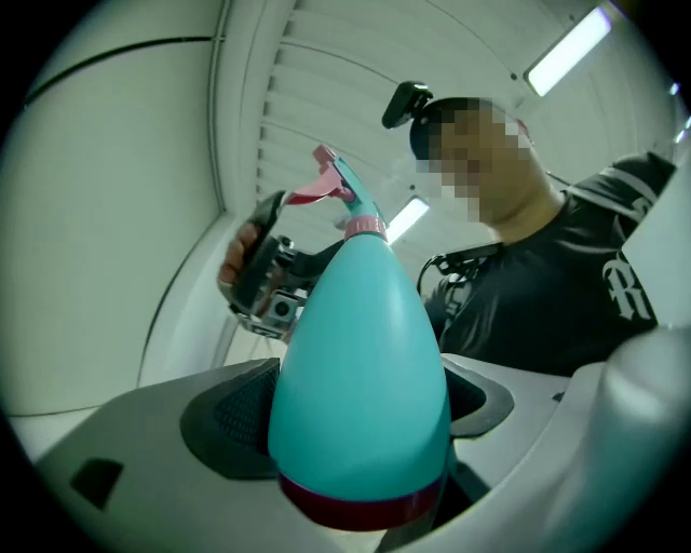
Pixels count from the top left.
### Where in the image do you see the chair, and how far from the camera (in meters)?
Can't see any chair.

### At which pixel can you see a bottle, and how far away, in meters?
361,368, 0.06 m

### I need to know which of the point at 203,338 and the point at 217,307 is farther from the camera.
The point at 217,307.

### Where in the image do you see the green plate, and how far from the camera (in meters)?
Not found.

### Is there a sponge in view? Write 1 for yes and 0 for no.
0

